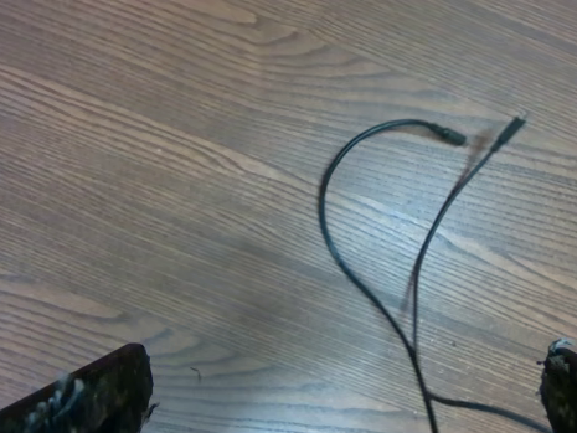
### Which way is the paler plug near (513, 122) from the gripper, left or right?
In this image, the paler plug near (513, 122) sits on the gripper's right.

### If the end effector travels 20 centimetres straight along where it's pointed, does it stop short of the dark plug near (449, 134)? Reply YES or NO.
YES.

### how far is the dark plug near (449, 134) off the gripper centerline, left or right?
The left/right displacement of the dark plug near (449, 134) relative to the tool tip is 9.1 centimetres right.

